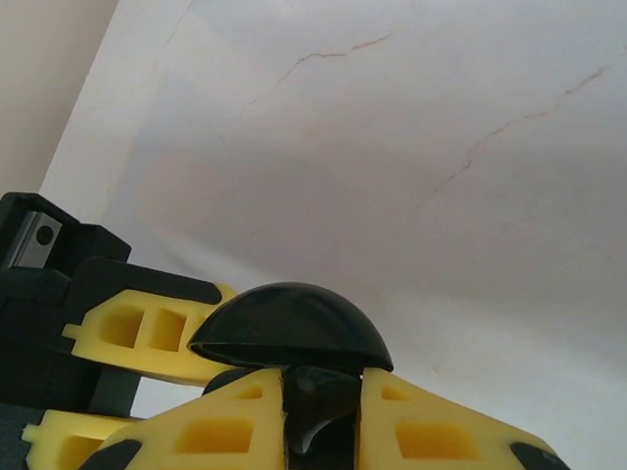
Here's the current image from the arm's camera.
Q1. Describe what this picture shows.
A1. A black and yellow gripper holds a glossy black domed object over a pale surface with thin reddish-brown vein-like lines.

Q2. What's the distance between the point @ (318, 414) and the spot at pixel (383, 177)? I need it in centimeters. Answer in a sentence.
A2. I get 17.1 centimeters.

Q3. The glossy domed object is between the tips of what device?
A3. Gripper

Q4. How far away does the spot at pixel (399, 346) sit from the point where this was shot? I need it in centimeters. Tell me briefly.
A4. Estimated at 20.9 centimeters.

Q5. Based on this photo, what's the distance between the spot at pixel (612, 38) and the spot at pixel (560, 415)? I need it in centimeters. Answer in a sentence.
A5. That's roughly 15.9 centimeters.

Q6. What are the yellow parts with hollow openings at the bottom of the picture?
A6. They are the fingers of the gripper.

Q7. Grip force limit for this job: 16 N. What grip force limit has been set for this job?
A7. 16 N

